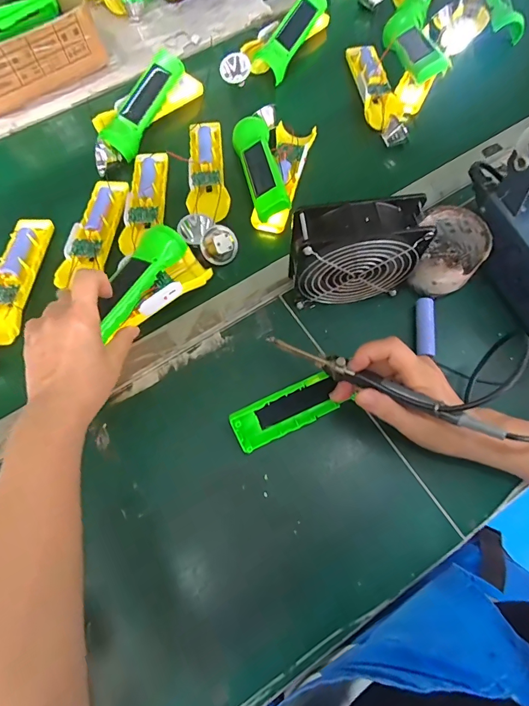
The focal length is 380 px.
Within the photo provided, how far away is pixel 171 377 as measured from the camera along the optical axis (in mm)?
406

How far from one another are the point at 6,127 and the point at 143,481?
545mm

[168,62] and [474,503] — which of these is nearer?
[474,503]

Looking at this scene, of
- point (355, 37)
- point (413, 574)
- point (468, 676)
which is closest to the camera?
point (468, 676)

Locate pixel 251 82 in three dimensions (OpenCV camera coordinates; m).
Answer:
(-0.020, -0.413, 0.582)

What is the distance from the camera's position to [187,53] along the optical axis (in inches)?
23.80

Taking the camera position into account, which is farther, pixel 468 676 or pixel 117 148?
pixel 117 148

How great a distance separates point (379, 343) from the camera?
0.32 metres

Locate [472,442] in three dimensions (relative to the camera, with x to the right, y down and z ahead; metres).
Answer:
(0.173, 0.074, 0.319)

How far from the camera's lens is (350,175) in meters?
0.55

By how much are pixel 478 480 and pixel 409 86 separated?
522mm

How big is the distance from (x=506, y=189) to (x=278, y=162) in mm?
252

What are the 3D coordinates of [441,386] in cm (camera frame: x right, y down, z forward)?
(14.5, 2.8, 31.6)

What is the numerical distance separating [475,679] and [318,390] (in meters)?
0.23

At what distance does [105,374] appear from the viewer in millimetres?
331

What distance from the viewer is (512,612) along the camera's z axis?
266 mm

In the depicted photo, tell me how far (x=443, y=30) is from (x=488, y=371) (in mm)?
544

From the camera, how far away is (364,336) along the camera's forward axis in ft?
1.39

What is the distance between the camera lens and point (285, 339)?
418 mm

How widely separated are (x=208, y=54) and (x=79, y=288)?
73.1 centimetres

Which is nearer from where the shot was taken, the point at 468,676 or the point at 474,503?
the point at 468,676

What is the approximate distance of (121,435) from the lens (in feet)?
1.26

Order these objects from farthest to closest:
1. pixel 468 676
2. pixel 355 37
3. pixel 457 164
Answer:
pixel 355 37, pixel 457 164, pixel 468 676
